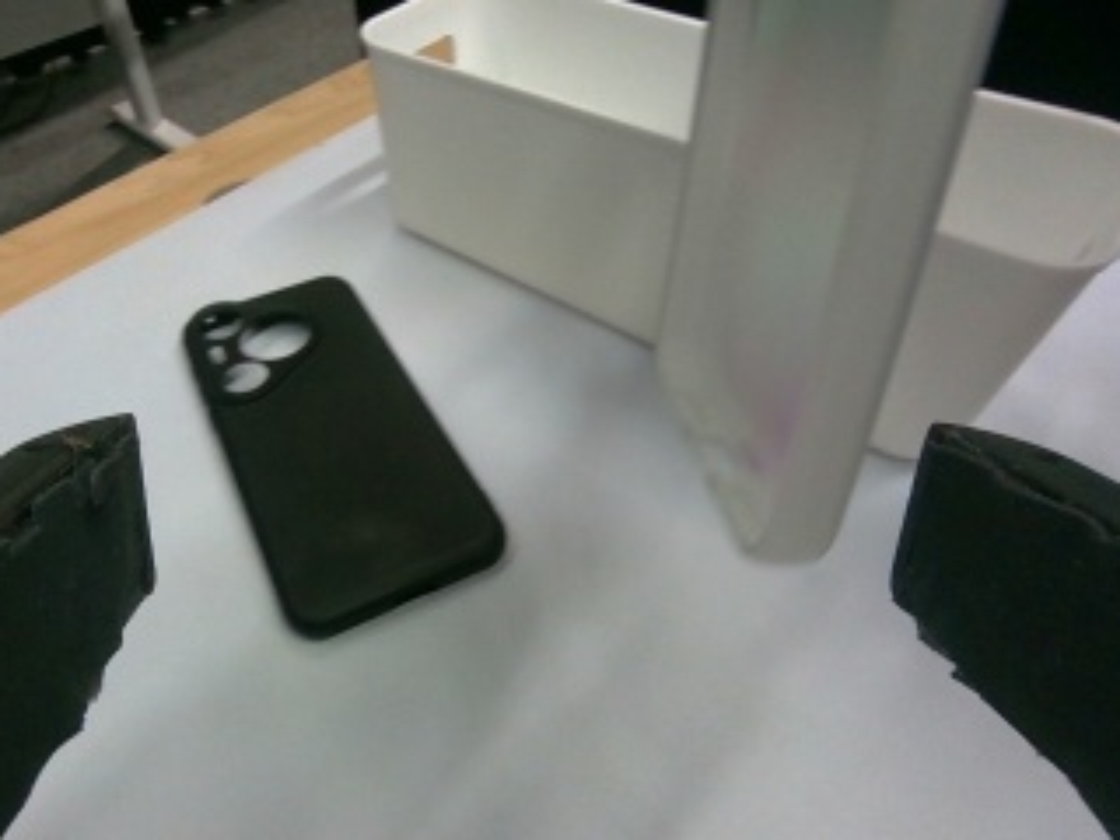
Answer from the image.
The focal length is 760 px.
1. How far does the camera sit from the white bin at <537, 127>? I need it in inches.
It's roughly 11.1 inches from the lens.
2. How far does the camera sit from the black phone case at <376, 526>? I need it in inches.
It's roughly 10.0 inches from the lens.
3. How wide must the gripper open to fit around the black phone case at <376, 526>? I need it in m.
Just about 0.075 metres.
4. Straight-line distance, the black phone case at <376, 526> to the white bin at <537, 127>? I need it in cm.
Roughly 15.8 centimetres.
